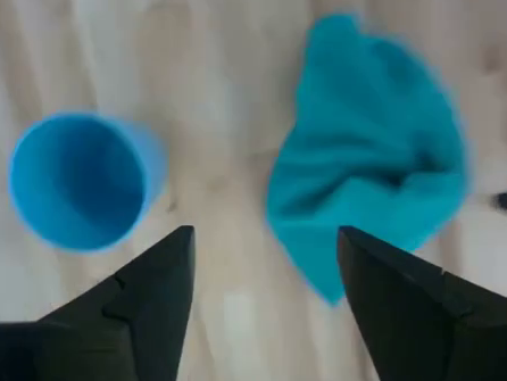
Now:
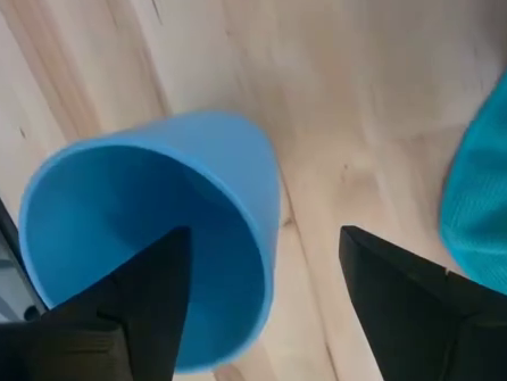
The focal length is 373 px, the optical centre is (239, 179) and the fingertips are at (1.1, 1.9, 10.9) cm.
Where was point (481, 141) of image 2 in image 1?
[284, 158]
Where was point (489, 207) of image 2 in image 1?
[288, 197]
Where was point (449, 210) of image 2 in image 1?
[270, 200]
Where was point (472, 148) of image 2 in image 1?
[280, 162]
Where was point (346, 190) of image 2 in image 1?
[212, 187]
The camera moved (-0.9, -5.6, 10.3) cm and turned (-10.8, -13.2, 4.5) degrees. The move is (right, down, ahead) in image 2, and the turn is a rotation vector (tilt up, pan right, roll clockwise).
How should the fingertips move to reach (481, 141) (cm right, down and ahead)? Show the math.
Same point in image 1: (284, 158)
Lens distortion: small
Without the rotation = (284, 158) rotated by (10.8, 13.2, -4.5) degrees = (373, 75)
Shift in x = 373 − 481 = -108 px
Pixels from centre = 373 − 239 = 134 px
Depth = (focal length × move right − pixels from centre × move ahead) / shift = (373 × (-0.9) − 134 × 10.3) / (-108) = (-335.7 − 1380.2) / (-108) = -1715.9 / (-108) = 15.9 cm
Right of the camera = (x − centre x) × depth / focal length = (481 − 239) × 15.9 / 373 = 10.3 cm
Down from the camera = (y − centre y) × depth / focal length = (141 − 179) × 15.9 / 373 = -1.6 cm
Offset = (right, down, depth) − fingertips = (10.3, -1.6, 15.9) − (1.1, 1.9, 10.9) = (9.2, -3.5, 5.0) cm
Between the fingers? no
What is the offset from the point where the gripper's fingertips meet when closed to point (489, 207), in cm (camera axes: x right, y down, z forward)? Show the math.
Same point in image 1: (288, 197)
Lens distortion: small
Without the rotation = (288, 197) rotated by (10.8, 13.2, -4.5) degrees = (379, 117)
Shift in x = 379 − 489 = -110 px
Pixels from centre = 379 − 239 = 140 px
Depth = (focal length × move right − pixels from centre × move ahead) / shift = (373 × (-0.9) − 140 × 10.3) / (-110) = (-335.7 − 1442) / (-110) = -1777.7 / (-110) = 16.2 cm
Right of the camera = (x − centre x) × depth / focal length = (489 − 239) × 16.2 / 373 = 10.9 cm
Down from the camera = (y − centre y) × depth / focal length = (207 − 179) × 16.2 / 373 = 1.2 cm
Offset = (right, down, depth) − fingertips = (10.9, 1.2, 16.2) − (1.1, 1.9, 10.9) = (9.8, -0.7, 5.3) cm
Between the fingers? no
